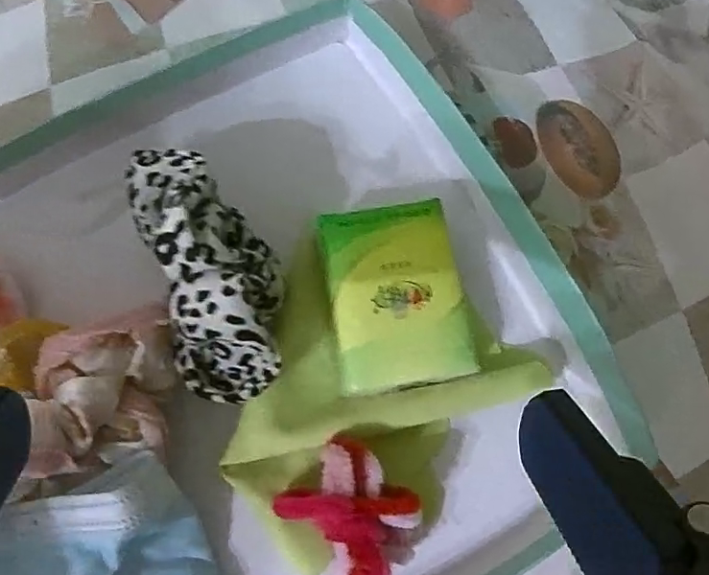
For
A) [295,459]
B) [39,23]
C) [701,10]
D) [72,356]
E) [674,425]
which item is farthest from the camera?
[701,10]

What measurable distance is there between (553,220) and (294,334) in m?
0.119

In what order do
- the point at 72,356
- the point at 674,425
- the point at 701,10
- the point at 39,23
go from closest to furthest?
the point at 72,356
the point at 674,425
the point at 39,23
the point at 701,10

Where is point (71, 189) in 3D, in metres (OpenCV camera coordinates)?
(-0.121, -0.041, 0.231)

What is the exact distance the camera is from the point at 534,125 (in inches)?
10.09

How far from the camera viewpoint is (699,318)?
0.766 ft

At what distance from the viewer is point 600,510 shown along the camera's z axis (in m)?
0.083

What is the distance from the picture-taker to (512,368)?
0.210m

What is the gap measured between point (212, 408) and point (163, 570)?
6.4 centimetres

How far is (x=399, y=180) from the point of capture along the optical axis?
24.0cm

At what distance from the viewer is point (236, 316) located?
16.9cm

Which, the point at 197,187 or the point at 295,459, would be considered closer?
the point at 197,187

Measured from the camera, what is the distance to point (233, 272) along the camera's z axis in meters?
0.175

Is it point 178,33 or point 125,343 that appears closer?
point 125,343

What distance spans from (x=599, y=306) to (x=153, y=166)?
0.183 m

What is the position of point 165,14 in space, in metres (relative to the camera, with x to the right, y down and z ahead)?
(-0.092, -0.136, 0.261)

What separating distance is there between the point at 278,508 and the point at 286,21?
19.3 cm

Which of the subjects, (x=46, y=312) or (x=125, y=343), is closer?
(x=125, y=343)

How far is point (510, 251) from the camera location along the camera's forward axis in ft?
0.737

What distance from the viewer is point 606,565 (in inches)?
3.13

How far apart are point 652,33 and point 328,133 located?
20.0 centimetres

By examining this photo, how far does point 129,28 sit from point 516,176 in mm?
200

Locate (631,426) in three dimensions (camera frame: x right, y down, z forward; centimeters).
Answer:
(10.2, 5.3, 19.6)
